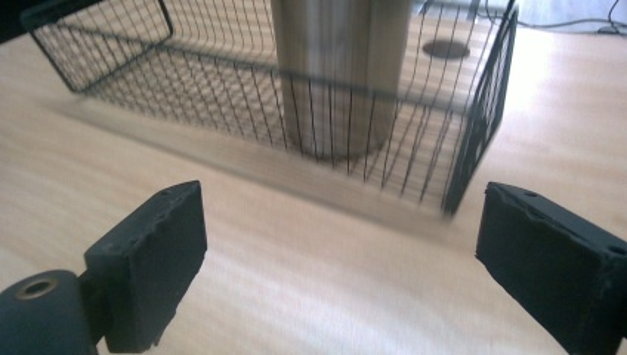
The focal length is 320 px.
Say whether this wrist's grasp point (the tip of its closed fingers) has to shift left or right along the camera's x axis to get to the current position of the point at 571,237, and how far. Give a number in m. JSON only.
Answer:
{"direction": "right", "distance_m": 0.043}

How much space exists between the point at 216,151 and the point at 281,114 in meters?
0.07

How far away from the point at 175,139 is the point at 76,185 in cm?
8.0

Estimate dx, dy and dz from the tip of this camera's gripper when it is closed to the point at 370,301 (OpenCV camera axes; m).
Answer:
(0.022, 0.060, 0.059)

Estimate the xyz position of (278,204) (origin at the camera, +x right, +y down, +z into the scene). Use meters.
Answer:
(-0.023, 0.019, 0.219)

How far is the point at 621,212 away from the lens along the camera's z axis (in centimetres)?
19.9

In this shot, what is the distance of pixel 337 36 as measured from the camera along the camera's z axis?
185 millimetres

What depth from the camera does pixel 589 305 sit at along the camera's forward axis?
0.06 m

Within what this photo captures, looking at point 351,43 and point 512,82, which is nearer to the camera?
point 351,43

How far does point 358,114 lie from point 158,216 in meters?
0.17

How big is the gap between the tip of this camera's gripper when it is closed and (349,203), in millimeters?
106

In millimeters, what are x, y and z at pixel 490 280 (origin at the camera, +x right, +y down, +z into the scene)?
(97, 56, 175)

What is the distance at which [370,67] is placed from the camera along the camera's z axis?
0.659 feet

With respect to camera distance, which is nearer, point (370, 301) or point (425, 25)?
point (370, 301)

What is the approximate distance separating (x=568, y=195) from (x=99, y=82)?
437 mm

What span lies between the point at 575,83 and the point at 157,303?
0.37 metres

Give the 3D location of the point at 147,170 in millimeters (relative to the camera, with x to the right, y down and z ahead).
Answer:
(-129, -5, 249)

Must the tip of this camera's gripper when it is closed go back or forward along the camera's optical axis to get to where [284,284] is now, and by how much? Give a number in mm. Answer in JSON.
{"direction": "forward", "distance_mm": 68}

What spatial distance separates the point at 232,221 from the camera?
21.2 cm

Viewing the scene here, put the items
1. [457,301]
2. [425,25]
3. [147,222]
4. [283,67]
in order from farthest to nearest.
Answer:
1. [425,25]
2. [283,67]
3. [457,301]
4. [147,222]

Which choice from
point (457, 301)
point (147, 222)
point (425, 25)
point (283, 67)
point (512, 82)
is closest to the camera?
point (147, 222)

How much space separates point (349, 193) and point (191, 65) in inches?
9.91

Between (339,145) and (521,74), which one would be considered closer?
(339,145)

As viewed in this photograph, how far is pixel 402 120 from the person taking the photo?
0.892ft

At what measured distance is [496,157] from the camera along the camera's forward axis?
0.24 meters

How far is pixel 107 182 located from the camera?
24.3 cm

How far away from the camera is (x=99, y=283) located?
60 mm
